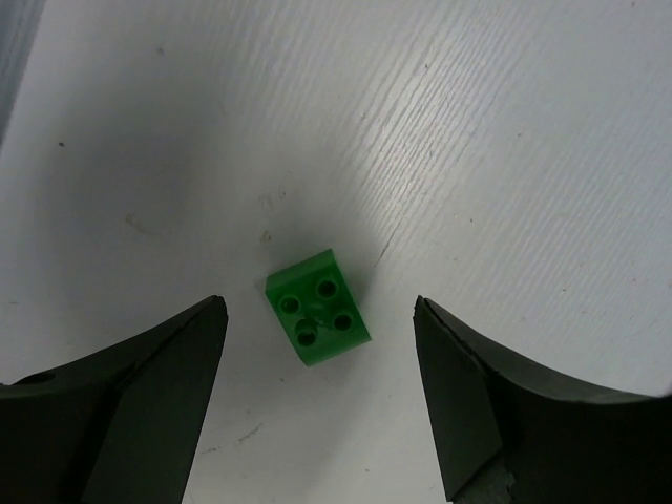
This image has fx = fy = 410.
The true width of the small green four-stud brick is 3.2 cm.
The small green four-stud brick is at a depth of 16.9 cm.
